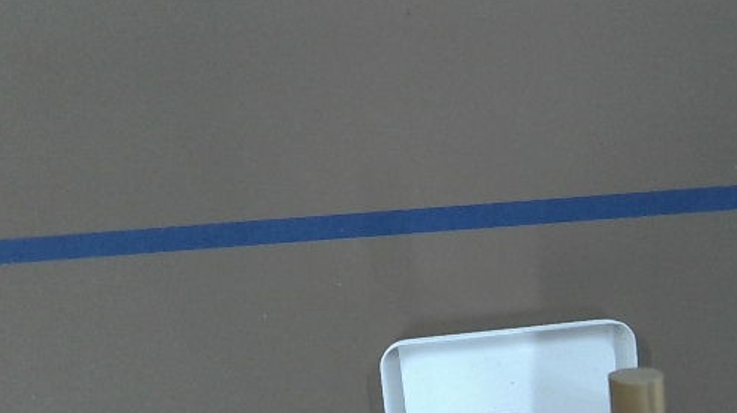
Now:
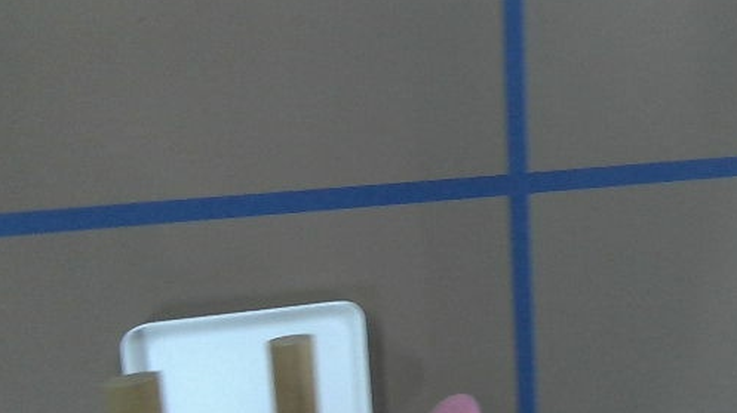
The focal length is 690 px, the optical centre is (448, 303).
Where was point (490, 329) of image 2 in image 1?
out of view
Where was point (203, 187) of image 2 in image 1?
[469, 194]
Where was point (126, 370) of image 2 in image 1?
[382, 388]
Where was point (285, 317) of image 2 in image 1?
[546, 336]
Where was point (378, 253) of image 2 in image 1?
[653, 268]
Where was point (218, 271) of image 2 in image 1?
[480, 285]
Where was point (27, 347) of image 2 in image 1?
[284, 360]
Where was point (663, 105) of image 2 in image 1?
out of view
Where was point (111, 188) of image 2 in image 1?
[376, 195]
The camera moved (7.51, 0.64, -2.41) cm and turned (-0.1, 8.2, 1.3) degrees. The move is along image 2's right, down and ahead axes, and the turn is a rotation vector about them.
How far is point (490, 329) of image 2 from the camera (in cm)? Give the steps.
Match in image 1: out of view, so can't triangulate
Depth by eye ~ 33.4 cm
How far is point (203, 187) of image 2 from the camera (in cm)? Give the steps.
Match in image 1: (469, 194)
Lens distortion: small
With the camera's turn undone = (469, 194) rotated by (0.1, -8.2, -1.3) degrees = (367, 193)
Shift in x = 367 - 203 = 164 px
Pixels from centre = 367 - 448 = -81 px
Depth = (focal length * move right - pixels from centre * move ahead) / shift = (690 * 7.51 - (-81) * (-2.41)) / 164 = (5181.9 - 195.21) / 164 = 4986.69 / 164 = 30.4 cm
